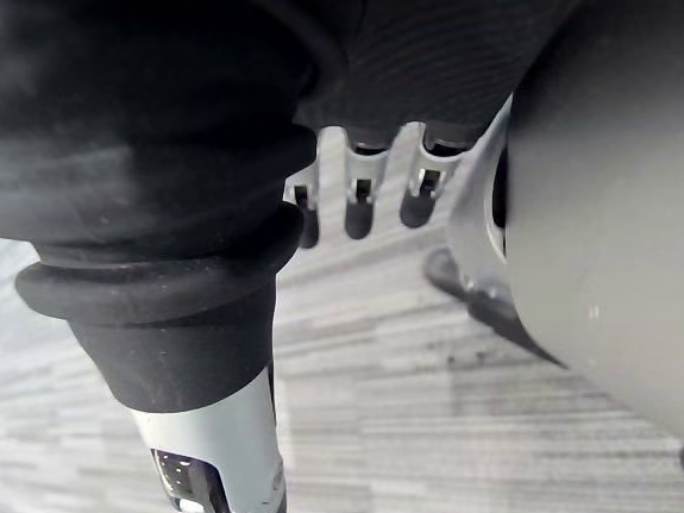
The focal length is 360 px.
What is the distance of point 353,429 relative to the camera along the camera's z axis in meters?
0.672

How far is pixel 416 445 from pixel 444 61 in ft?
2.192

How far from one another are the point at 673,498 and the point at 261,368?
0.661m

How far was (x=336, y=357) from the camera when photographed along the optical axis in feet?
2.322

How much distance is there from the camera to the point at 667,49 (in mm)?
77

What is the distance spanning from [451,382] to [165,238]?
2.075 feet

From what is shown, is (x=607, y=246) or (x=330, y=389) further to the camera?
(x=330, y=389)

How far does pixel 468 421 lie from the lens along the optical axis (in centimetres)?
58.3

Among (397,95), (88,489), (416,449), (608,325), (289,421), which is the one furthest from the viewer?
(88,489)

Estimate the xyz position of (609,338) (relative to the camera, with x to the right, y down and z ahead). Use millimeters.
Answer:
(72, 22, 98)

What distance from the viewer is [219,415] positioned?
0.199 feet

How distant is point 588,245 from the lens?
9.7cm

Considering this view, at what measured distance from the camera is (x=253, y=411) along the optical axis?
0.066 metres

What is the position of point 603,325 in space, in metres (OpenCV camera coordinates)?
(0.071, 0.019, 0.099)

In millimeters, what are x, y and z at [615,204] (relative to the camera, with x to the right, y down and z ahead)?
(65, -12, 88)

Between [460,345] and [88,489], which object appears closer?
[460,345]

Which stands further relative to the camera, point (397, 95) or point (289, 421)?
point (289, 421)

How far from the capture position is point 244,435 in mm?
65

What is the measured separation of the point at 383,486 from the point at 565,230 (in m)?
0.680

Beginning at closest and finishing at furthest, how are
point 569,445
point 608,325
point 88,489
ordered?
point 608,325 < point 569,445 < point 88,489

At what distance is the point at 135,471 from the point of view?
3.149 feet

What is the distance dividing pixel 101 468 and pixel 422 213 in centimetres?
131.4

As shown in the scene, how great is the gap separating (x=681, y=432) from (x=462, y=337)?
531mm
